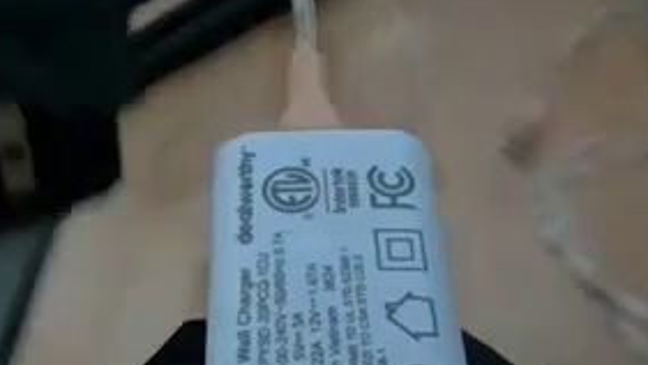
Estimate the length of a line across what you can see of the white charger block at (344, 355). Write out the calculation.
True span ≈ 2.6 cm
Opposite edges: (208, 355), (464, 355)
Apparent span = 464 - 208 = 256 px
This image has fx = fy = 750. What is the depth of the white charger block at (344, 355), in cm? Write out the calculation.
Depth = focal length × true span / apparent span = 750 × 2.6 / 256 = 7.6 cm
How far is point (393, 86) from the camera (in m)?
0.383
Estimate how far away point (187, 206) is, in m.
0.413
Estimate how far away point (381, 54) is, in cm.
41.1
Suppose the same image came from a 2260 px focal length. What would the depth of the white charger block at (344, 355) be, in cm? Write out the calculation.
Depth = focal length × true span / apparent span = 2260 × 2.6 / 256 = 23.0 cm
